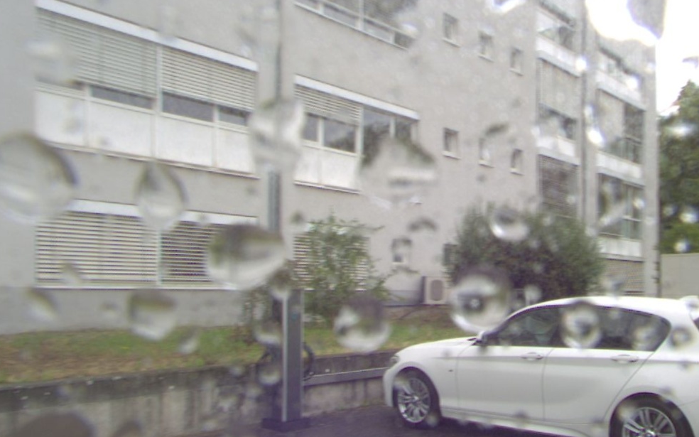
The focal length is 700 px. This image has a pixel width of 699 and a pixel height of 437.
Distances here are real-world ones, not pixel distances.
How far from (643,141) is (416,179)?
14968mm

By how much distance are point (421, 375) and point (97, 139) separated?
783 centimetres

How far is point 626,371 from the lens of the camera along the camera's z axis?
5.67 meters

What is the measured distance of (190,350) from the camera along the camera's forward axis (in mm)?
8565

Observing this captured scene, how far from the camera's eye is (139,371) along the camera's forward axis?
6.90 m

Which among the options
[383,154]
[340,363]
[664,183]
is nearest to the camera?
[340,363]

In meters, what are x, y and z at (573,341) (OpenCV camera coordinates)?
(2.08, 1.09, 6.22)

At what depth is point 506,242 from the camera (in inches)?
535

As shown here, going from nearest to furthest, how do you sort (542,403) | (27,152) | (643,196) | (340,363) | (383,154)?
1. (542,403)
2. (340,363)
3. (27,152)
4. (383,154)
5. (643,196)

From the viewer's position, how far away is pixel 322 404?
8309 mm

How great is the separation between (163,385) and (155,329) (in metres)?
4.67

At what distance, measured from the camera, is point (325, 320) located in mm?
13363

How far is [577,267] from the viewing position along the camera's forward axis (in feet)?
45.4

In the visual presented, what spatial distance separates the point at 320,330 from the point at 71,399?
20.9 ft

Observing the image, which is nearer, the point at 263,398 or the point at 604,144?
the point at 263,398

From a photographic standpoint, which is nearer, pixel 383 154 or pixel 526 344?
pixel 526 344

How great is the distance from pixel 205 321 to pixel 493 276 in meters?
5.62

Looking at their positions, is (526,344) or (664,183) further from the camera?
(664,183)

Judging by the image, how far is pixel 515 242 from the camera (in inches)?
536

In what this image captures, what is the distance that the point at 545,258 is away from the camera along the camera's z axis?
13552 mm

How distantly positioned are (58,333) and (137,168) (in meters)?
3.28

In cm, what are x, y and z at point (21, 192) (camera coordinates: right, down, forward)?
(-505, -36, 1155)

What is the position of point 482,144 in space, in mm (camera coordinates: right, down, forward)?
(4027, -2120, 20945)
